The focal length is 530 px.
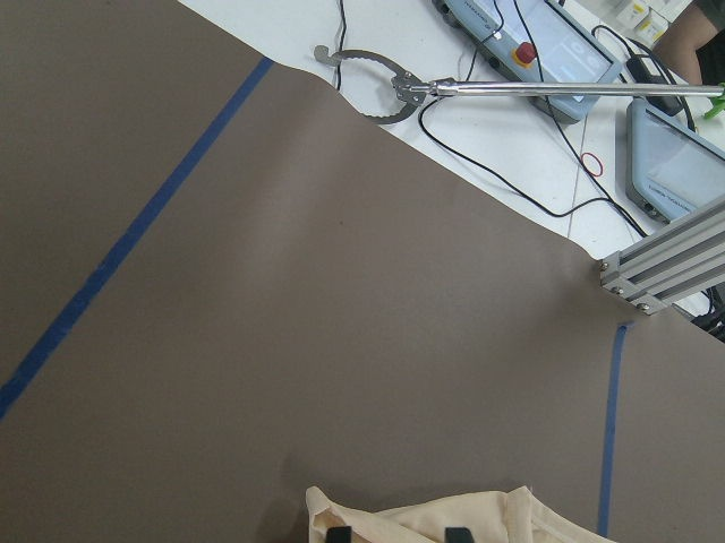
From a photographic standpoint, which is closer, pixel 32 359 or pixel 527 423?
pixel 32 359

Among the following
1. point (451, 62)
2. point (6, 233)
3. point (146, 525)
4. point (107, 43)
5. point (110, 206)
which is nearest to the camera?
point (146, 525)

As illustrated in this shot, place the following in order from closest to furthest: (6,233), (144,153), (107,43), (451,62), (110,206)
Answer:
(6,233), (110,206), (144,153), (107,43), (451,62)

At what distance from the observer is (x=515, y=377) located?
42.1cm

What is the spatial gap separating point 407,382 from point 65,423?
0.705 feet

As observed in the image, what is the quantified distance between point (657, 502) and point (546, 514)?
117 millimetres

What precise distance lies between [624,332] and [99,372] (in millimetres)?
441

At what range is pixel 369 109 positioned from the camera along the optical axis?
636 mm

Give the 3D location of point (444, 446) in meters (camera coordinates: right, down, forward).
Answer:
(0.057, 0.121, 0.369)

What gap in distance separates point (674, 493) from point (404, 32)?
2.043 ft

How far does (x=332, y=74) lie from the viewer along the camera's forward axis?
2.074 ft

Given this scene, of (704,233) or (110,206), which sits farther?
(704,233)

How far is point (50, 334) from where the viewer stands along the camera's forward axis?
0.981 feet

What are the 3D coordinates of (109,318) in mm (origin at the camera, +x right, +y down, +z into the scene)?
(-152, 26, 315)

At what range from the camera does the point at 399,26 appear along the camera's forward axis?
0.722 metres

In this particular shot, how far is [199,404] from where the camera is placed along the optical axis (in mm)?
316

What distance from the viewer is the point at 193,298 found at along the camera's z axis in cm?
34.1

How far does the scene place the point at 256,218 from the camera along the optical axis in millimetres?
386

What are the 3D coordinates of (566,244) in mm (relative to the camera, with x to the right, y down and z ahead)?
(197, -29, 510)

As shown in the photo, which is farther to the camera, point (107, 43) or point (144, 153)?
point (107, 43)

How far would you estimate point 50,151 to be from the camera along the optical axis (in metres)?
0.344

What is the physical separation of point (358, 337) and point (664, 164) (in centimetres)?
66.8

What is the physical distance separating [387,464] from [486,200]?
0.263 meters
